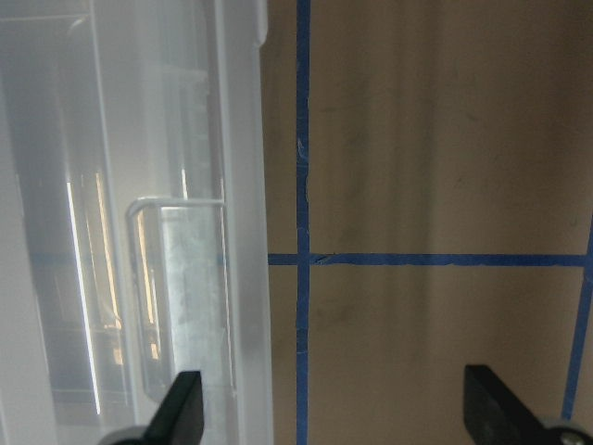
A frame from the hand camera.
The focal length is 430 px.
**Question:** Could you estimate how far the spot at (523,177) is from the camera, in inches?
**Answer:** Approximately 13 inches

**Question:** Given the spot at (346,152) and the spot at (573,430), return the one closer to the camera.
**Answer:** The spot at (573,430)

**Question:** need distance the spot at (325,315) to the spot at (573,430)
(in inches)
**Answer:** Approximately 11 inches

**Question:** How far does the spot at (389,61) lie from the point of view of this shot, in inches?
**Answer:** Approximately 13 inches

